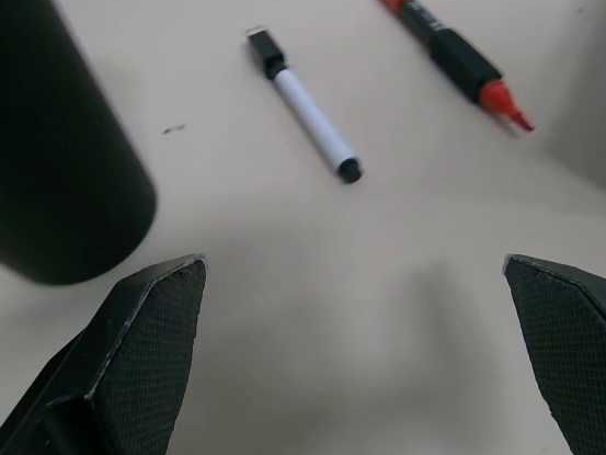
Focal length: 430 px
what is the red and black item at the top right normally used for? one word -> Writing
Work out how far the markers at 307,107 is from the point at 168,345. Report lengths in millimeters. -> 126
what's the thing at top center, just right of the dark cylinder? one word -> Marker
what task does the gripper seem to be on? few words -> Probably picking up a pen
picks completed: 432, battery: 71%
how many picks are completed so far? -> 432 picks are completed so far.
